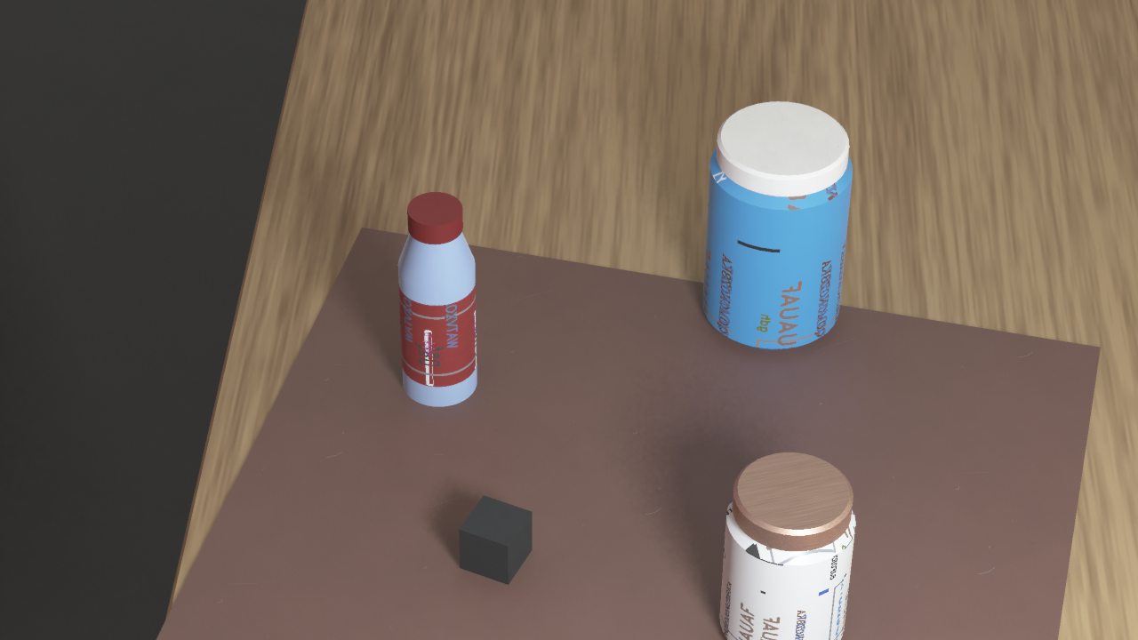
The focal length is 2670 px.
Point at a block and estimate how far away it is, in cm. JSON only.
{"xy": [495, 540], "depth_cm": 139.1}
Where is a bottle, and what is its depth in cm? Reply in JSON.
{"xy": [437, 303], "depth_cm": 146.4}
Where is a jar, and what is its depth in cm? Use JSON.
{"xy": [776, 225], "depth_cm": 148.6}
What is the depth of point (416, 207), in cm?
144.9
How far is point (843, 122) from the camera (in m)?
1.728
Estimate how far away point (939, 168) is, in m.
1.691
